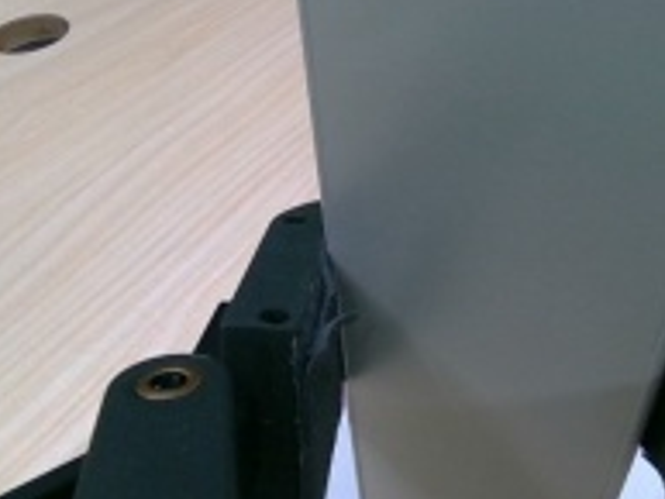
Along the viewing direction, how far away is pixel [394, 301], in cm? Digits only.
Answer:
8.8
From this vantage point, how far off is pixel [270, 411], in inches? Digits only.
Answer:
3.1
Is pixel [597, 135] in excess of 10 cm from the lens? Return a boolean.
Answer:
False
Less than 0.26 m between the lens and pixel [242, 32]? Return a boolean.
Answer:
False
